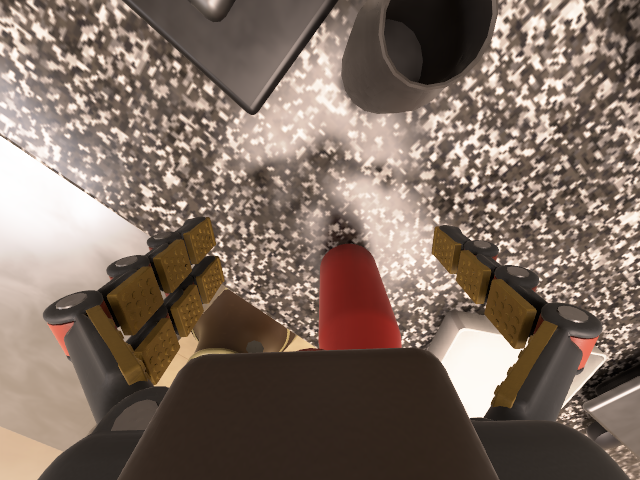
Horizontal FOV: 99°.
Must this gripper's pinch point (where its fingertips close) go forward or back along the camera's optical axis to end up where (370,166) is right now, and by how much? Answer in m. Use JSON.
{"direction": "forward", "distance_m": 0.058}

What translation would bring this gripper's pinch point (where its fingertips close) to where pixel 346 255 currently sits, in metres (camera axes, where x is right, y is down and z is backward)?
(0.020, 0.011, -0.062)

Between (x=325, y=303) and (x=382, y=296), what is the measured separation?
1.57 inches

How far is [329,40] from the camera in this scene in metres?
0.191

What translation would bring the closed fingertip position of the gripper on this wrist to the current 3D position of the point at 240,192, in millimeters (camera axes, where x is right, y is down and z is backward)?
(-72, -44, -68)

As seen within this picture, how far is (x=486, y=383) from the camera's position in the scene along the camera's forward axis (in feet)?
1.076

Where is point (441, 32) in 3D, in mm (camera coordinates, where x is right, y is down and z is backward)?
(70, -119, -156)

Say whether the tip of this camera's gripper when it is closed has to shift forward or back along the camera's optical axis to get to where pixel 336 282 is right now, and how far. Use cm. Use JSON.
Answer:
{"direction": "forward", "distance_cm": 3.2}

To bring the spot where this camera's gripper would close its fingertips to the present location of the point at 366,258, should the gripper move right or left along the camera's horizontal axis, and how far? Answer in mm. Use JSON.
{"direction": "right", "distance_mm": 37}

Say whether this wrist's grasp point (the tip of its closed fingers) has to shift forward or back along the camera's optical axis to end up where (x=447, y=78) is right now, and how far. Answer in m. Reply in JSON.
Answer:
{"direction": "back", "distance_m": 0.053}

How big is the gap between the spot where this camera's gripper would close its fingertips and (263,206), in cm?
9.6

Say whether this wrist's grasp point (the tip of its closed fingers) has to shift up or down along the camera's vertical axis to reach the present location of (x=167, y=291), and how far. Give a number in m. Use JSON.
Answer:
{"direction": "down", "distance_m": 0.020}

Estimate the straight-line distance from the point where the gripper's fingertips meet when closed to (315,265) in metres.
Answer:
0.100

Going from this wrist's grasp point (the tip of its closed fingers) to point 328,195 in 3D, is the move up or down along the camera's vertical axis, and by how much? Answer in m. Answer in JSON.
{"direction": "up", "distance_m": 0.041}

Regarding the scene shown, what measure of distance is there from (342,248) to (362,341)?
106 mm

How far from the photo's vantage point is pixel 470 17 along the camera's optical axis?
0.375 feet

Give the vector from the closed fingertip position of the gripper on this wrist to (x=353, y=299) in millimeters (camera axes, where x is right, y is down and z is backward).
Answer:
(19, 36, -7)

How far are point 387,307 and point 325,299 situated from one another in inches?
1.71

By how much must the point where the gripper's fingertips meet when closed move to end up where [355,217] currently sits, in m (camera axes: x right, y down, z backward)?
(0.029, -0.023, -0.076)

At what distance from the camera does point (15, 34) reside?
19.2cm
